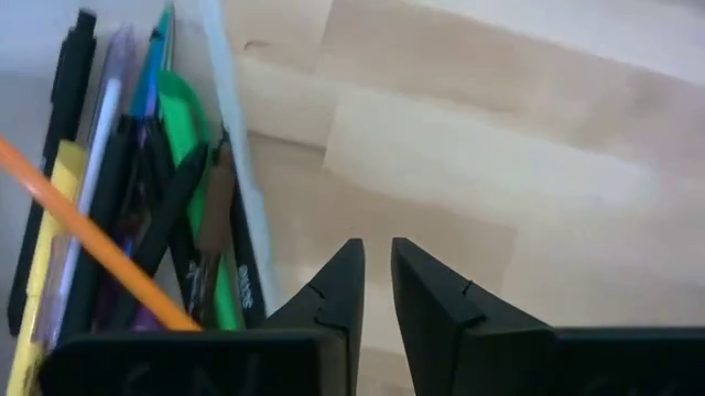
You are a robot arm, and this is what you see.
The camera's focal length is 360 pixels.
Q: How far from the camera would you say pixel (386, 197) is?
A: 172 mm
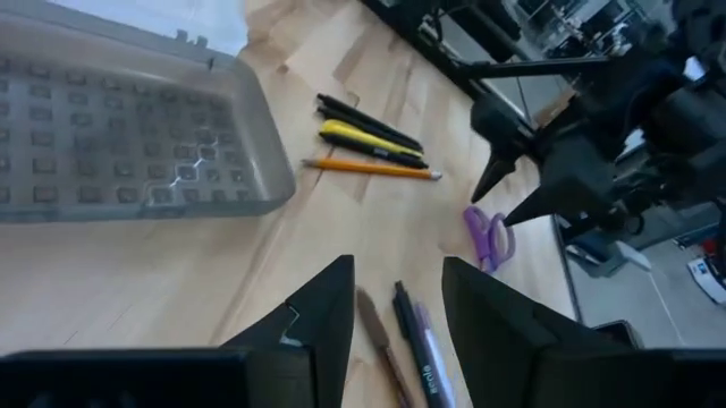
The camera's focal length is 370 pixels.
Q: How far from the camera would you say pixel (241, 108) is?
A: 281 mm
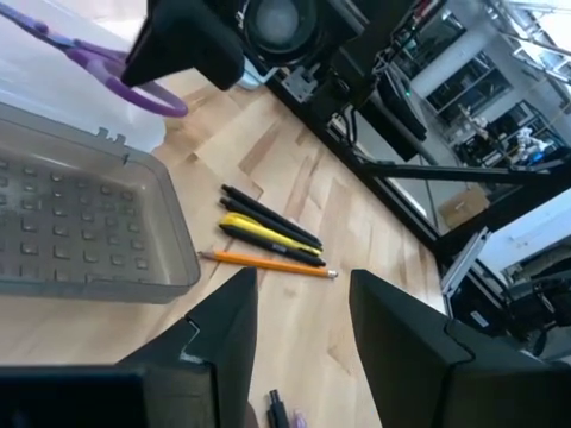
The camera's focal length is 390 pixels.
Q: How far from the camera would you say pixel (522, 186) is?
A: 680 mm
